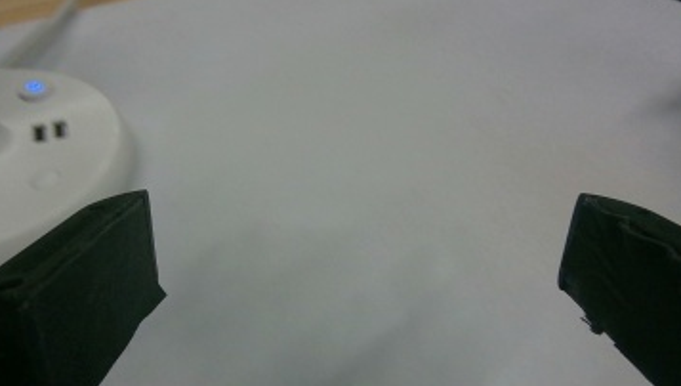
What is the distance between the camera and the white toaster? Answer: I don't see the white toaster anywhere in the frame.
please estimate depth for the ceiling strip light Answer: I can't tell, because I don't see any ceiling strip light.
Locate the small blue light and estimate the distance from the camera (centimetres). Answer: column 33, row 86, 20.0 centimetres
